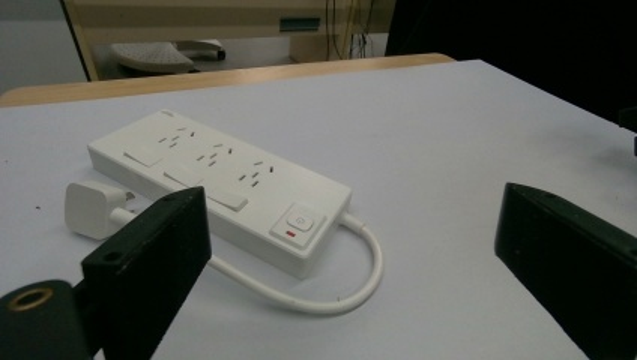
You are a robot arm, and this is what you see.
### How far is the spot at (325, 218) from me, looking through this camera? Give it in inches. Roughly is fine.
around 10 in

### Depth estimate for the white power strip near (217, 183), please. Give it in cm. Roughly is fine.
around 26 cm

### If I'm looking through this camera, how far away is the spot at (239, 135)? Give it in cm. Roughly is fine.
around 36 cm

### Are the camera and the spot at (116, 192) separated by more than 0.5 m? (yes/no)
no

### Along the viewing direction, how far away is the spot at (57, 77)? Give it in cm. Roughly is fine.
around 119 cm

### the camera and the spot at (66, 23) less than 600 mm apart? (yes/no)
no

